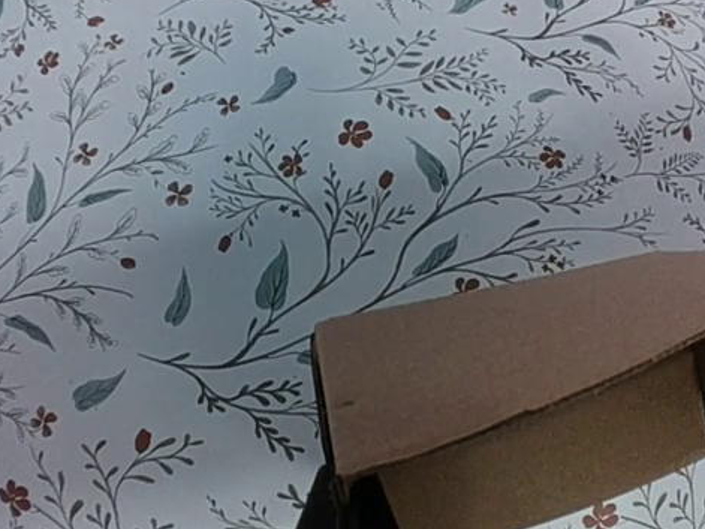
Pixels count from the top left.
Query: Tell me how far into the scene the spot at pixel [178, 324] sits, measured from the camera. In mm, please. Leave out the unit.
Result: 225
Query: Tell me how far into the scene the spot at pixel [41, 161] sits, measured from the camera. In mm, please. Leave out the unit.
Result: 243
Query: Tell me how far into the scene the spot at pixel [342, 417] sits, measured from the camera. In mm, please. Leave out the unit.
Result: 89
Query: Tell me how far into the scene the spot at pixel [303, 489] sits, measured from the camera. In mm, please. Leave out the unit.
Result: 210
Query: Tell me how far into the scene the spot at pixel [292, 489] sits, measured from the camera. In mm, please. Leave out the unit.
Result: 209
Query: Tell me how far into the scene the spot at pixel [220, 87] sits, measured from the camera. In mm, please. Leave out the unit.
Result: 256
